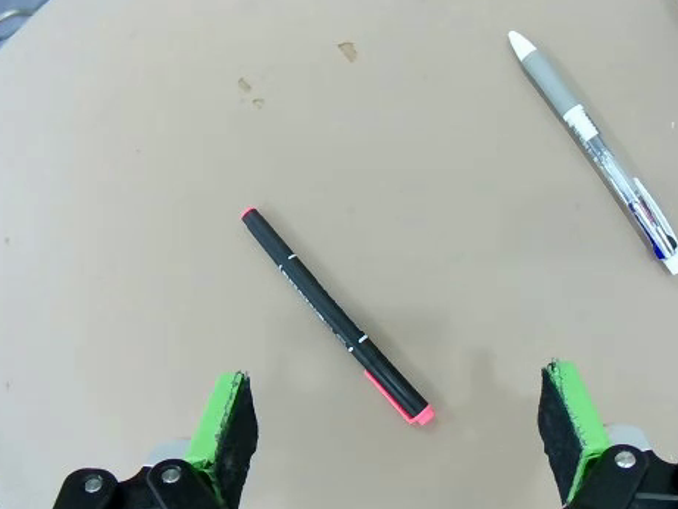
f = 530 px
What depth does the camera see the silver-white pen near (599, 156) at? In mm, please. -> 225
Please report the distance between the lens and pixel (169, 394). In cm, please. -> 27.0
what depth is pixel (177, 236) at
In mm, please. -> 276
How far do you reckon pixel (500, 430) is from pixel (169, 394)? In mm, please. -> 170
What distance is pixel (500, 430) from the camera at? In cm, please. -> 23.1
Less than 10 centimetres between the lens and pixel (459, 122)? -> No.
